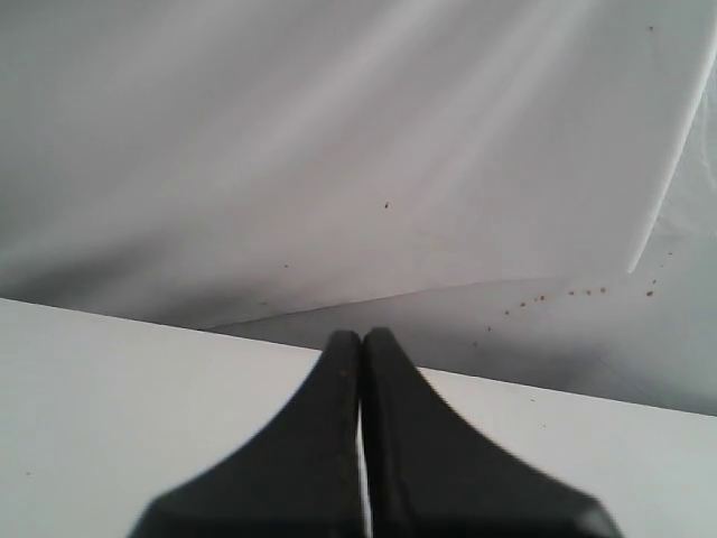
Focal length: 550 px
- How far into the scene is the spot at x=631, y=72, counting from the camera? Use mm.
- 643mm
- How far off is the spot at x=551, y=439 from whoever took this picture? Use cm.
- 64.9cm
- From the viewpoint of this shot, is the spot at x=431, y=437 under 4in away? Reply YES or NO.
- YES
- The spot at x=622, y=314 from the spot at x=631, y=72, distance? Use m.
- 0.359m
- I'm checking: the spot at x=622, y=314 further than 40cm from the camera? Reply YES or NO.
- YES
